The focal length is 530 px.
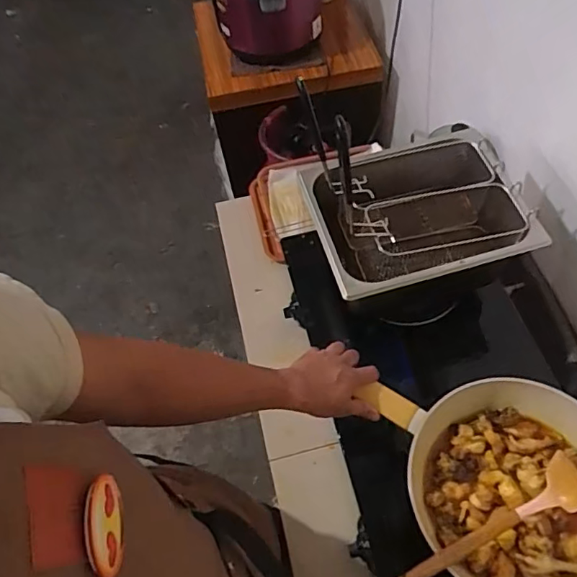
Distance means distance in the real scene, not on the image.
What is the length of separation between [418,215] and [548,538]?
0.498 meters

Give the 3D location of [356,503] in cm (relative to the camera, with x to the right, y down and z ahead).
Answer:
(11.0, 34.6, 84.8)

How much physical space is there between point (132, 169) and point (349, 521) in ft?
5.814

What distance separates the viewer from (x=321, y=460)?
901mm

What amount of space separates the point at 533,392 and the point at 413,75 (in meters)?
1.061

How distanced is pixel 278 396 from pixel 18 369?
0.335 meters

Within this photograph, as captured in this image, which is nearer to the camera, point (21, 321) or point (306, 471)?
point (21, 321)

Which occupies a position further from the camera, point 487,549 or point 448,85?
point 448,85

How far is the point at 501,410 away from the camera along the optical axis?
29.60 inches

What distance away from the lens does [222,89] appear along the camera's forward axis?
4.880 feet

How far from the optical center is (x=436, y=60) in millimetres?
1438

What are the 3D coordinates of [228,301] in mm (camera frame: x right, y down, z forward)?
(-206, 45, 1831)

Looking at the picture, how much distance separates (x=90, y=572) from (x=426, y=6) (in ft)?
5.010

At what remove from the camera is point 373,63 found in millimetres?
1505

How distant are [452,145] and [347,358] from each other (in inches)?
17.09

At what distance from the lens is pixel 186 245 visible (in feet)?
6.470

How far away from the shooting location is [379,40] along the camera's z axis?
69.10 inches

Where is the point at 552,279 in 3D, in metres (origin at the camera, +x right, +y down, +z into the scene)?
(0.521, -0.017, 1.021)

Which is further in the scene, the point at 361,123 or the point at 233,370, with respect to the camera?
the point at 361,123

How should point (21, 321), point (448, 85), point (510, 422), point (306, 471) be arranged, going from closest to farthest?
point (21, 321) < point (510, 422) < point (306, 471) < point (448, 85)

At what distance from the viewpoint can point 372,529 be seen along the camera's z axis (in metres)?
0.807

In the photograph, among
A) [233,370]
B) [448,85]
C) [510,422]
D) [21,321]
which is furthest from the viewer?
[448,85]

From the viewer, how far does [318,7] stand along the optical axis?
5.355 feet
